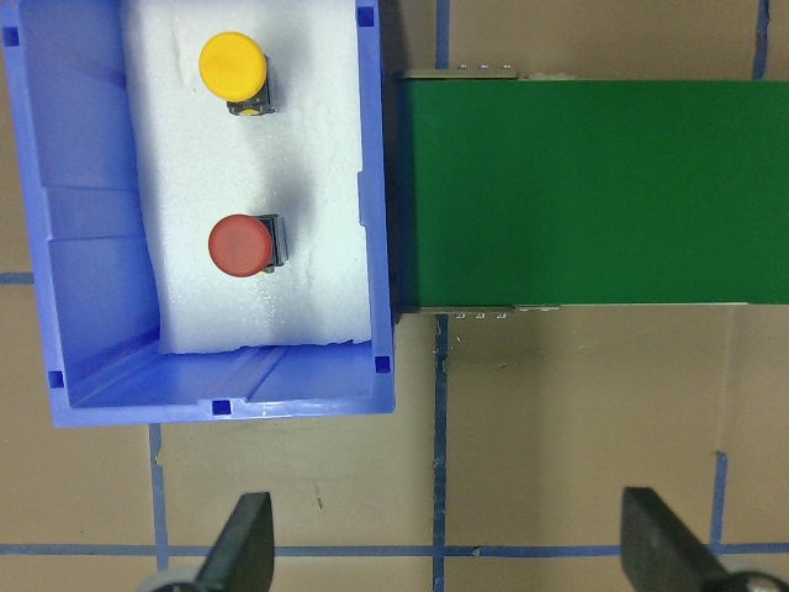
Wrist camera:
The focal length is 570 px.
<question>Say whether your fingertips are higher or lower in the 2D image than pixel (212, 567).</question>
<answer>Higher.</answer>
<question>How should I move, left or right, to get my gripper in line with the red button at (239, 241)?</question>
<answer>Left.</answer>
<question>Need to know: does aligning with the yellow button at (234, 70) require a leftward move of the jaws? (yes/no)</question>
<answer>Yes.</answer>
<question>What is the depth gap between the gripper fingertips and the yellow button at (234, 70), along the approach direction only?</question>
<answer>0.191 meters.</answer>
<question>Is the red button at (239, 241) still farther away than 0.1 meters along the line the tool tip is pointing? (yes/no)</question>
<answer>Yes.</answer>
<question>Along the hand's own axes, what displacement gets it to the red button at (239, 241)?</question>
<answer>Left: 0.109 meters, then up: 0.071 meters, then forward: 0.193 meters.</answer>
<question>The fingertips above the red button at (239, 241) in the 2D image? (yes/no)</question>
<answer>No.</answer>
